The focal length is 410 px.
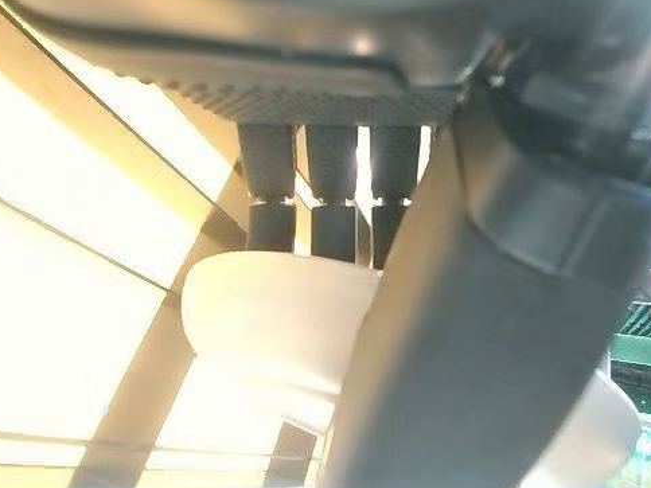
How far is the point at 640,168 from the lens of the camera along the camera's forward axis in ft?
0.16

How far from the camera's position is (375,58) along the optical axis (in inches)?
2.11

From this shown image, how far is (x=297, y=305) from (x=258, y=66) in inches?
2.17

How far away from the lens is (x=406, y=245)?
67 millimetres

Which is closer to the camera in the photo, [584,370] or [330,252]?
[584,370]

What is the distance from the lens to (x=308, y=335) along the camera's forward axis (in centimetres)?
9.6

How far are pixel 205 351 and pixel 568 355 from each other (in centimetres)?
8.9

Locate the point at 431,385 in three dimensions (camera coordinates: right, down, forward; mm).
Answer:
(17, 24, 67)

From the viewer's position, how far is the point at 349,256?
0.13m

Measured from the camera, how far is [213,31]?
0.06 metres

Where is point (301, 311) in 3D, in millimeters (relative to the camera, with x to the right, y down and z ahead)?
(-5, 16, 98)

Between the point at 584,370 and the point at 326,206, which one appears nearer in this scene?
the point at 584,370

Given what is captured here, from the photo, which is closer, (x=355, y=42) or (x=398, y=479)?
(x=355, y=42)

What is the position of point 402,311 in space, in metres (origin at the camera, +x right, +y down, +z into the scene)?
(0.012, 0.011, 0.065)

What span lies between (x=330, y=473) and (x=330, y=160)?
0.08 meters

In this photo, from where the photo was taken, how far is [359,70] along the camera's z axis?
0.06 metres

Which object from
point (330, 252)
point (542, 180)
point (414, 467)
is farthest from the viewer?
point (330, 252)

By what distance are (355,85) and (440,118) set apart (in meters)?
0.02

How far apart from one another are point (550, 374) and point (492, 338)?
13mm

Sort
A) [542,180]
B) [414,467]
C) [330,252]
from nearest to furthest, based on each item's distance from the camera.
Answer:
[542,180] < [414,467] < [330,252]

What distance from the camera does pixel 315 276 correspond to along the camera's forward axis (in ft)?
0.32

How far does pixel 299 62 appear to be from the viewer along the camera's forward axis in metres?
0.06
